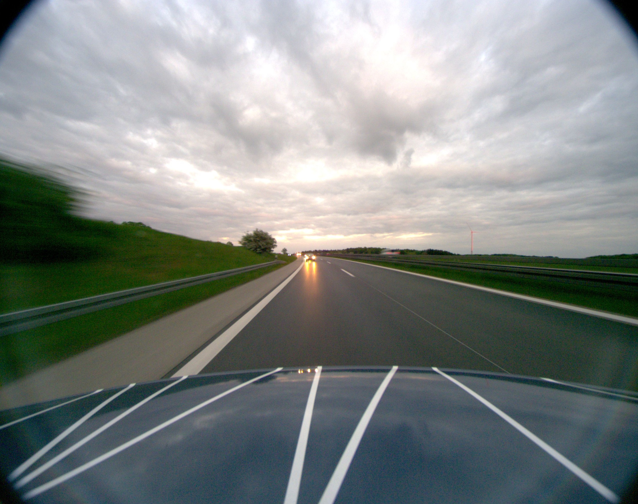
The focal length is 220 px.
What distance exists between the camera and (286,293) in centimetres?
913

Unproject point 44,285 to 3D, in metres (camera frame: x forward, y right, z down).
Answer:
(7.01, -8.62, 0.98)

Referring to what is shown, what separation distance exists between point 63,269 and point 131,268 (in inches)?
94.9

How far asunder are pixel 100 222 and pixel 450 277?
68.7ft

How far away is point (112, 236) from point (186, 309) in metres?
10.6

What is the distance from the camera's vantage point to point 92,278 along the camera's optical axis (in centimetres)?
848

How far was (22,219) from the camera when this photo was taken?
25.5 ft

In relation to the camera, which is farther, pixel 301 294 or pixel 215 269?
pixel 215 269

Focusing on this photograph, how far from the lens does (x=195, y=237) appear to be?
957 inches

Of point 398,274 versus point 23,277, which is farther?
point 398,274

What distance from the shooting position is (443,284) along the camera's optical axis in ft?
34.0

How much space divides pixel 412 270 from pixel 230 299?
41.4ft

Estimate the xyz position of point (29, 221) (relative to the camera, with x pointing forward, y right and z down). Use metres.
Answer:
(7.88, -10.24, -1.17)

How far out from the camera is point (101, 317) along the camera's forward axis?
4.45 meters

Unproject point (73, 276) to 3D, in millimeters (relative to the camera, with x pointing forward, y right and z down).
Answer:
(7737, -8516, 757)

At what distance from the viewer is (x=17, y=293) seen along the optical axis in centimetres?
630

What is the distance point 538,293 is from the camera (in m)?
7.42

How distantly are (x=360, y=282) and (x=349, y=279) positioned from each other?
1.20 m

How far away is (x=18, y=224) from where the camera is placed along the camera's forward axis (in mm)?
7656

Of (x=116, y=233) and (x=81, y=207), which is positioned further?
(x=116, y=233)

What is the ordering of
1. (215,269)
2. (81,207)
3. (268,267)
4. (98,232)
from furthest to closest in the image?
1. (268,267)
2. (215,269)
3. (98,232)
4. (81,207)

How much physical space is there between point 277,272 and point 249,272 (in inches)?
198

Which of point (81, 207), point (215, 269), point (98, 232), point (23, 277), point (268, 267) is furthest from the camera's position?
point (268, 267)
